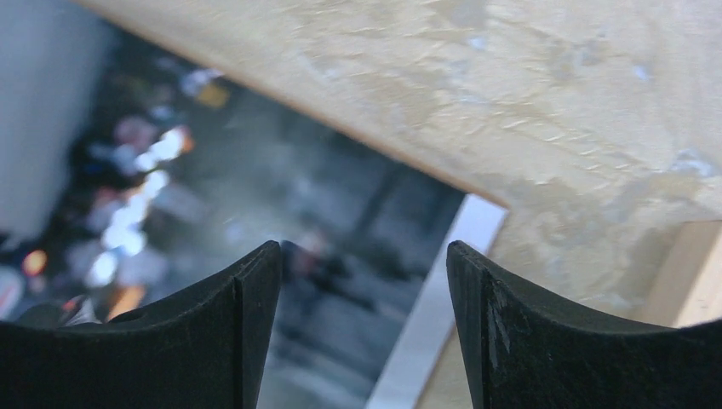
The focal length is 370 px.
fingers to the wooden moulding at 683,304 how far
4.9 in
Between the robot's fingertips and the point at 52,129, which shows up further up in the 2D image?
the point at 52,129
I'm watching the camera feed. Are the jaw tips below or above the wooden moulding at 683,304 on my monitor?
above
